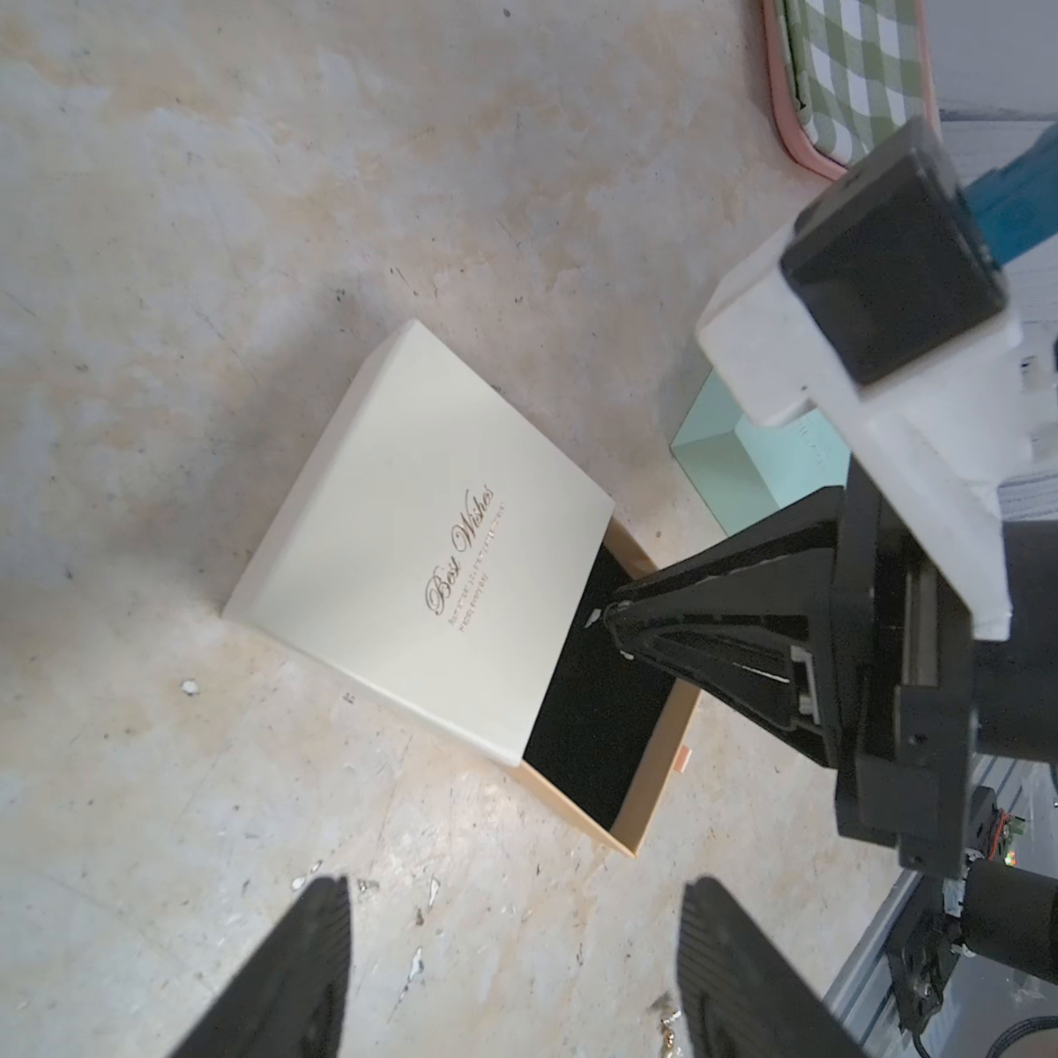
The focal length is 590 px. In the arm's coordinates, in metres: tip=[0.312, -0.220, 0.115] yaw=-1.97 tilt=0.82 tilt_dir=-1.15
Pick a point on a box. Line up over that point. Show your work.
Box: pixel (439, 560)
Going straight down, the gripper lands at: (297, 769)
Gap right in the image: about 0.026 m
Gap up in the image: about 0.057 m
Image right, in the arm's axes = (cos(yaw), sin(yaw)) = (cos(-1.97), sin(-1.97)) = (-0.389, -0.921)
Image up, in the arm's axes = (-sin(yaw), cos(yaw)) = (0.921, -0.389)
Move = gap right * image right + gap up * image up = 0.026 * (-0.389, -0.921) + 0.057 * (0.921, -0.389) = (0.042, -0.046) m
Goal = tip + move = (0.312, -0.220) + (0.042, -0.046) = (0.354, -0.266) m
Distance to move = sqrt(0.042^2 + (-0.046)^2) = 0.062 m
Lined up to begin with (within 0.02 m)? 0.062 >= 0.02, so no
